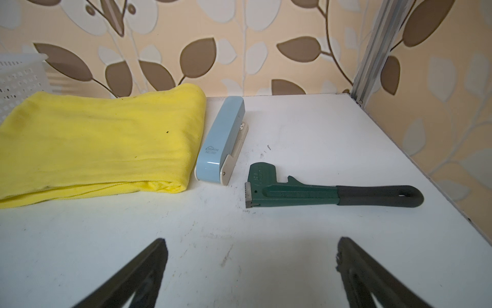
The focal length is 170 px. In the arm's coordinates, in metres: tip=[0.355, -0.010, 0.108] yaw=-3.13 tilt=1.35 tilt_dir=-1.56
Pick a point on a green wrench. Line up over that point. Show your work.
Green wrench: pixel (319, 193)
Spot straight below the gripper: (250, 298)
Offset right in the image: about 0.088 m
Offset up in the image: about 0.095 m
Image right, in the arm's axes = (cos(yaw), sin(yaw)) = (cos(-3.13), sin(-3.13)) = (-1.000, -0.012)
Image up, in the arm's axes = (-sin(yaw), cos(yaw)) = (0.012, -1.000)
Move = offset right * image right + offset up * image up = 0.088 * (-1.000, -0.012) + 0.095 * (0.012, -1.000) = (-0.087, -0.096) m
Goal = tip + move = (0.355, -0.010) + (-0.087, -0.096) = (0.268, -0.106) m
Length of the move = sqrt((-0.087)^2 + (-0.096)^2) = 0.130 m
Lined up to begin with (within 0.02 m)? 0.130 >= 0.02, so no
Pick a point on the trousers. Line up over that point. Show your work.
Trousers: pixel (98, 144)
Spot straight below the gripper: (250, 298)
Offset right in the image: about -0.252 m
Offset up in the image: about 0.190 m
Image right, in the arm's axes = (cos(yaw), sin(yaw)) = (cos(-3.13), sin(-3.13)) = (-1.000, -0.012)
Image up, in the arm's axes = (-sin(yaw), cos(yaw)) = (0.012, -1.000)
Move = offset right * image right + offset up * image up = -0.252 * (-1.000, -0.012) + 0.190 * (0.012, -1.000) = (0.254, -0.187) m
Goal = tip + move = (0.355, -0.010) + (0.254, -0.187) = (0.609, -0.197) m
Length of the move = sqrt(0.254^2 + (-0.187)^2) = 0.315 m
Lined up to begin with (within 0.02 m)? 0.315 >= 0.02, so no
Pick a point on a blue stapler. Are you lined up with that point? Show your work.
Blue stapler: pixel (222, 141)
Spot straight below the gripper: (250, 298)
Offset right in the image: about -0.037 m
Offset up in the image: about 0.150 m
Image right, in the arm's axes = (cos(yaw), sin(yaw)) = (cos(-3.13), sin(-3.13)) = (-1.000, -0.012)
Image up, in the arm's axes = (-sin(yaw), cos(yaw)) = (0.012, -1.000)
Move = offset right * image right + offset up * image up = -0.037 * (-1.000, -0.012) + 0.150 * (0.012, -1.000) = (0.039, -0.150) m
Goal = tip + move = (0.355, -0.010) + (0.039, -0.150) = (0.394, -0.160) m
Length of the move = sqrt(0.039^2 + (-0.150)^2) = 0.155 m
Lined up (within 0.02 m)? 0.155 >= 0.02, so no
